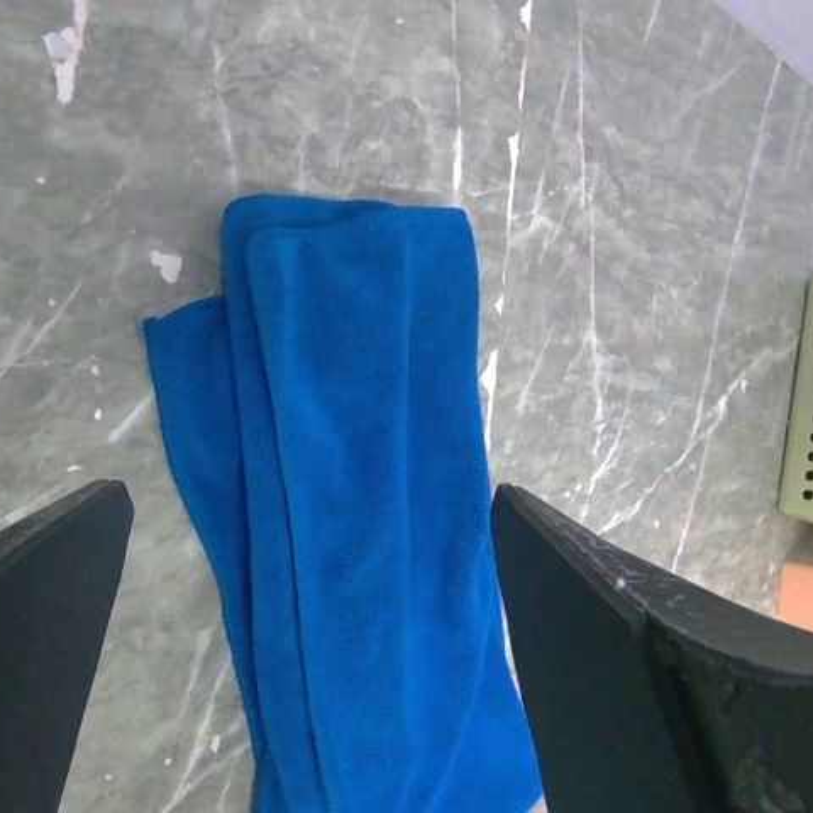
The remaining forward travel before the fingers are even with the bright royal-blue terry towel at (315, 365) is 12 cm.
